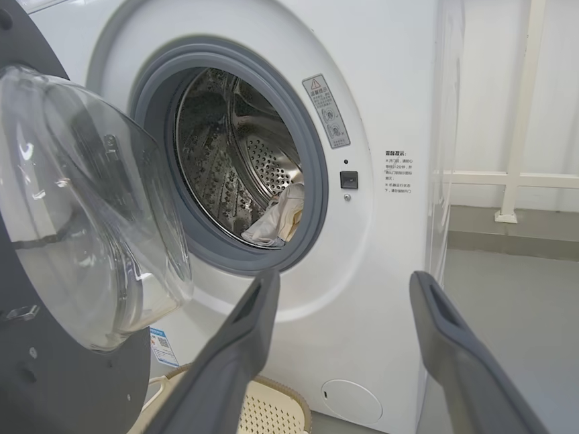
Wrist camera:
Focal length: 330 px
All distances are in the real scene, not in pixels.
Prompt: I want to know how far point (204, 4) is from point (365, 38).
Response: 18.6cm

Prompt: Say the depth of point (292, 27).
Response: 33.0cm

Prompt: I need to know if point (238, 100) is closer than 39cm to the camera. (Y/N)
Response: N

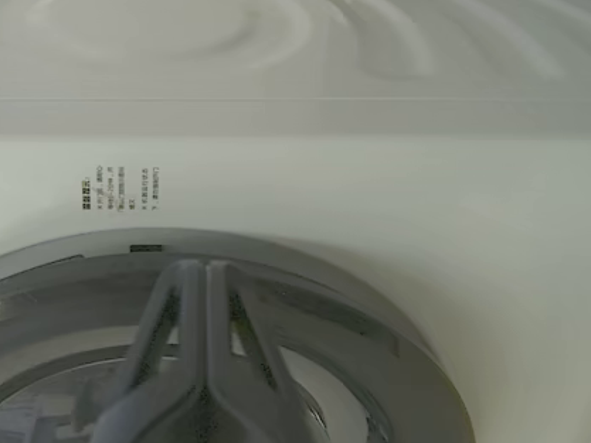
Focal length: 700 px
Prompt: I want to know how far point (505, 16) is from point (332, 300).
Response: 28.3cm

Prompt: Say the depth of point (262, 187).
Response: 39.3cm

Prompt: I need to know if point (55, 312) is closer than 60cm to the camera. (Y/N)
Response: Y

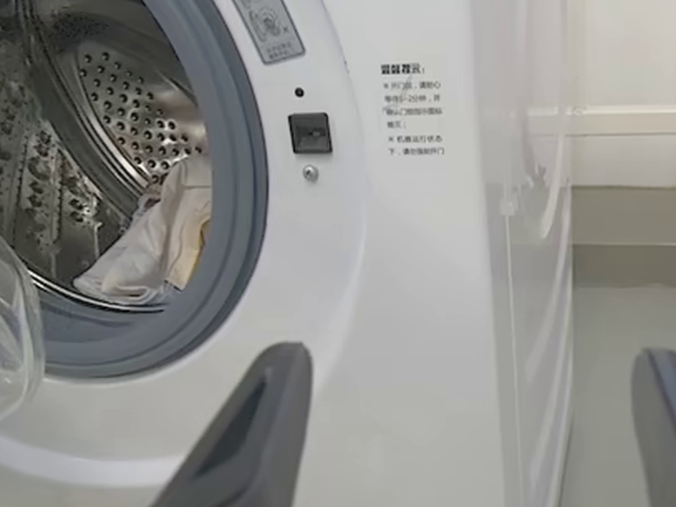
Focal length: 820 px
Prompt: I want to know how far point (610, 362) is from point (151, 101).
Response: 60.8cm

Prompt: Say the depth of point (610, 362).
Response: 97.1cm

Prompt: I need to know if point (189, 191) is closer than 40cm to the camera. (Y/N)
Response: N

